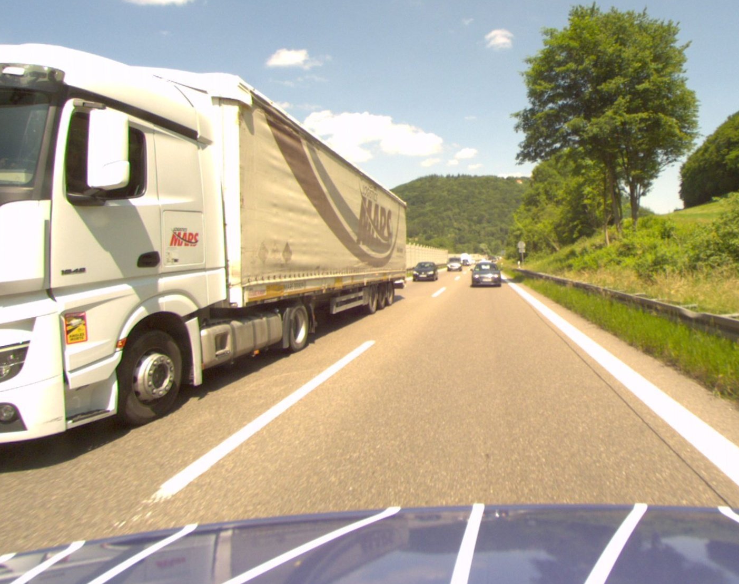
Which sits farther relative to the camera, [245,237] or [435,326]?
[435,326]

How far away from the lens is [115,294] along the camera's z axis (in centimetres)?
500

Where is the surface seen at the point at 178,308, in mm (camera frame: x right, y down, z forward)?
(-1969, 158, 5883)

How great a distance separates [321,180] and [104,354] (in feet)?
19.3

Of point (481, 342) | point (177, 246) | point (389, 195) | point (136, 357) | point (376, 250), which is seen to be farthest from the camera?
point (389, 195)

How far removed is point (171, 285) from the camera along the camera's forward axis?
226 inches

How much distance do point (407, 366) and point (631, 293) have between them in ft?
17.8

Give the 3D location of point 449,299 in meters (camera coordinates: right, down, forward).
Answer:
(3.46, 0.33, 19.67)

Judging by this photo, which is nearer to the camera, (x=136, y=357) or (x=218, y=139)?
(x=136, y=357)

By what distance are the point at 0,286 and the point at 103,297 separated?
0.73 m

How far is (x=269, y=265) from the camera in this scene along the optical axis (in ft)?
25.5

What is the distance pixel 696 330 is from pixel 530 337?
3.79 metres

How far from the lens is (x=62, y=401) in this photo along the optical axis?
14.8 ft

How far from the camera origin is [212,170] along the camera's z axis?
6.42m

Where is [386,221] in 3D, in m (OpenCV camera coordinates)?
(0.70, -2.31, 15.95)

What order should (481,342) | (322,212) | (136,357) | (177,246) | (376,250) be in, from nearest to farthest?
(136,357), (177,246), (481,342), (322,212), (376,250)

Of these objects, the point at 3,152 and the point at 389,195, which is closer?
the point at 3,152

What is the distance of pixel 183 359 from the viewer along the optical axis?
20.3 feet

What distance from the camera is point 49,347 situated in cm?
442

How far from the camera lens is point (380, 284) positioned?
15307 millimetres

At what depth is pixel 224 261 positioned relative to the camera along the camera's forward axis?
684 cm

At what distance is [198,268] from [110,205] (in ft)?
5.40

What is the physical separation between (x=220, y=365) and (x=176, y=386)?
0.82 metres
